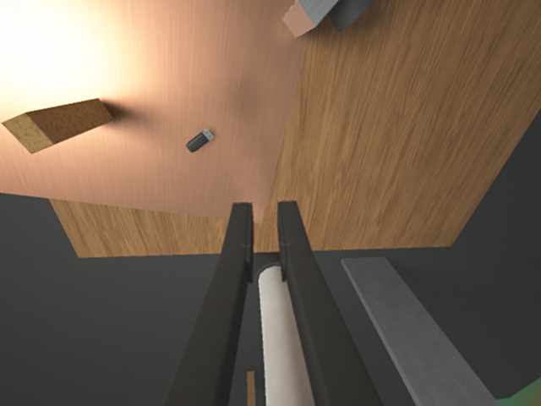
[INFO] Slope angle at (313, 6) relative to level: 0°
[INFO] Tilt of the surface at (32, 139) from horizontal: 0°
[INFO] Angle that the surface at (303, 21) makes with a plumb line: 0°
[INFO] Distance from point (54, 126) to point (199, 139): 145 mm
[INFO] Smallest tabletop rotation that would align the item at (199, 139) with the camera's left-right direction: 34°
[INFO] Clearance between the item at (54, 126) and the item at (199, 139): 92 mm
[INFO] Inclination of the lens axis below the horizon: 58°
